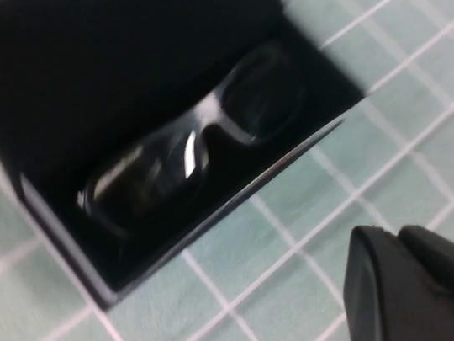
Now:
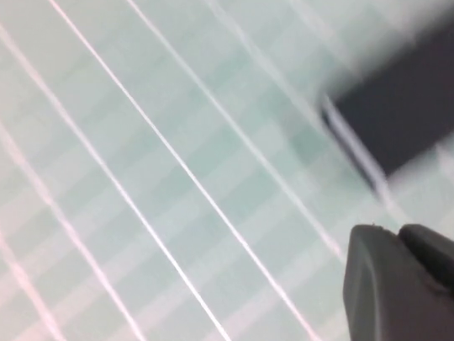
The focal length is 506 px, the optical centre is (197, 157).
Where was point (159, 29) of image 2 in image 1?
out of view
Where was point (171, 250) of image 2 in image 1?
out of view
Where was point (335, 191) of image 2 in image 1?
[23, 291]
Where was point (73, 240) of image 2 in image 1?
out of view
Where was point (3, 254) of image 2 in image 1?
out of view
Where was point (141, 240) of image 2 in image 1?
out of view
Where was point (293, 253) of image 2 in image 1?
out of view
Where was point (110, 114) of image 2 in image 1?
out of view
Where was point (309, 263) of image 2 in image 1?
out of view
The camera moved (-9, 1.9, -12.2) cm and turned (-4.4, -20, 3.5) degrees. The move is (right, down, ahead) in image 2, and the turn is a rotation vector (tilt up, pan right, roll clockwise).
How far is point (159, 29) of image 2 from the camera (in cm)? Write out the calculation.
Match in image 1: out of view, so can't triangulate
Depth by eye ≈ 41.6 cm
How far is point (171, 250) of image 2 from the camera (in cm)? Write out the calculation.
Match in image 1: out of view, so can't triangulate
Depth by eye ≈ 37.5 cm
